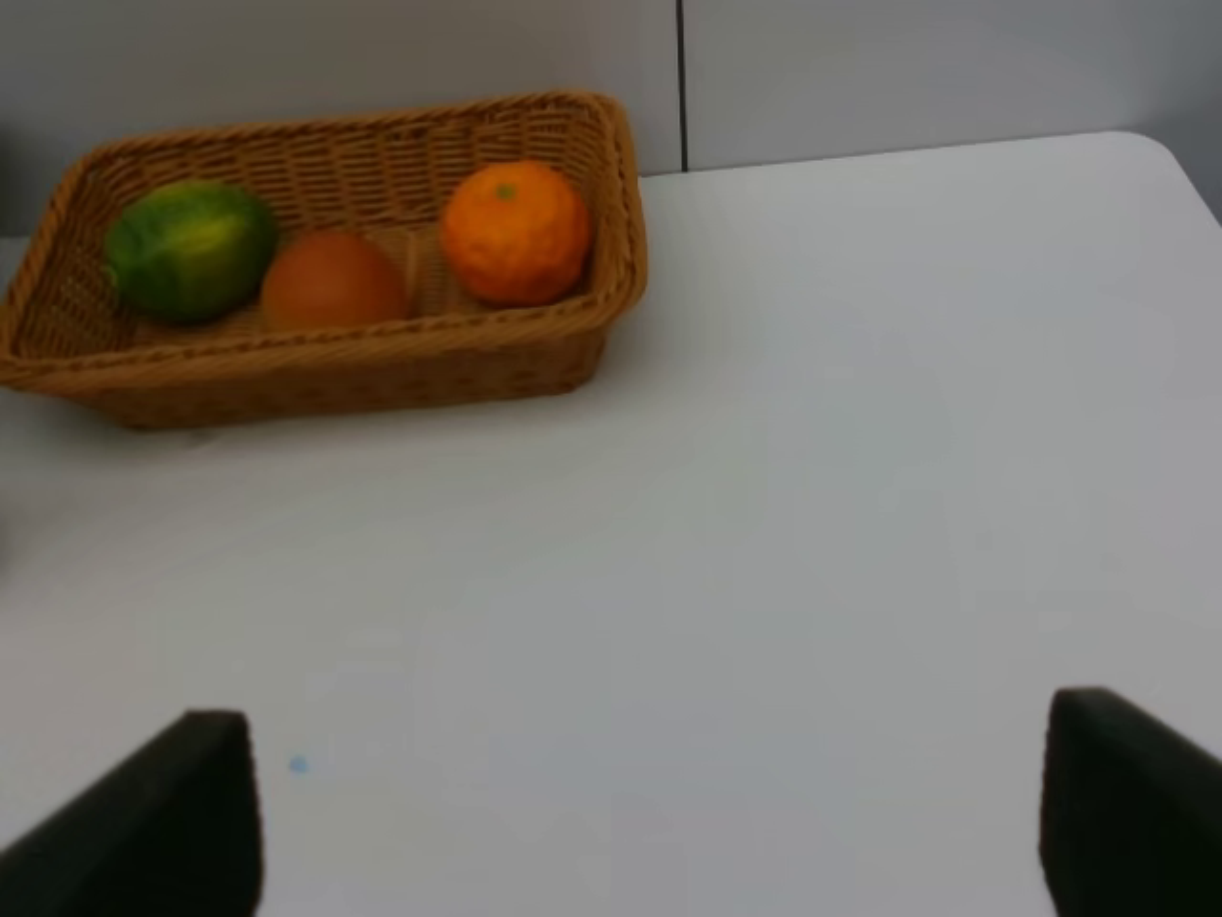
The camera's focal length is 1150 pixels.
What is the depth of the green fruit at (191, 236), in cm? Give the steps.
Real span ≈ 7.1 cm
Edges: (191, 180), (191, 321)
Apparent span = 321 − 180 = 141 px
Distance from the camera = focal length × real span ÷ apparent span = 1150 × 7.1 ÷ 141 = 57.9 cm
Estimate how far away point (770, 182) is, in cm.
69.7
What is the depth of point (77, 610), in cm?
50.0
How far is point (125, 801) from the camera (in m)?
0.099
